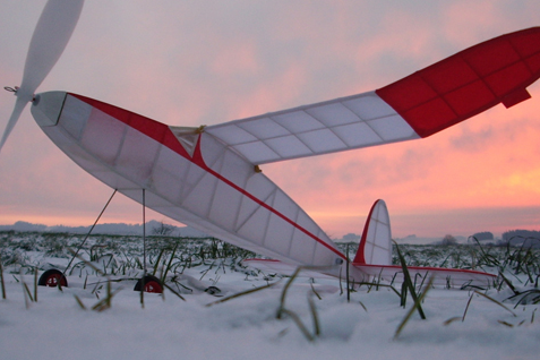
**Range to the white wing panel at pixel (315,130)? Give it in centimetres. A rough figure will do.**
55 cm

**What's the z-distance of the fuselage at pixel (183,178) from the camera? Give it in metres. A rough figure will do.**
0.53 m

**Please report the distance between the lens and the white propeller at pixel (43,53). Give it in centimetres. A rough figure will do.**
44 cm

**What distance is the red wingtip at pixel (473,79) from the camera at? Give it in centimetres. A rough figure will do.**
47 cm

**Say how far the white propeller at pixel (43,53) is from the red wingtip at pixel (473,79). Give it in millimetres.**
447 mm

